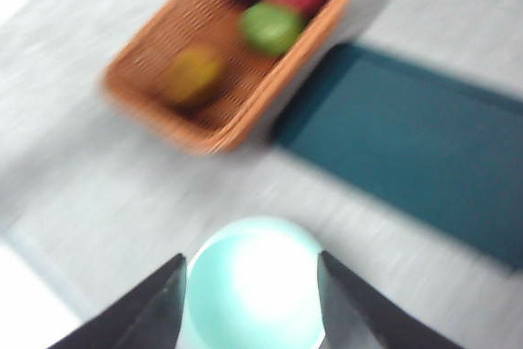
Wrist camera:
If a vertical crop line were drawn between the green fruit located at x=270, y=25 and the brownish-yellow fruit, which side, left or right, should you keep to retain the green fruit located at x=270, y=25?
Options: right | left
right
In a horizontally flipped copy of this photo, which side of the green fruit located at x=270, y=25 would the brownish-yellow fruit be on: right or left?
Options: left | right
right
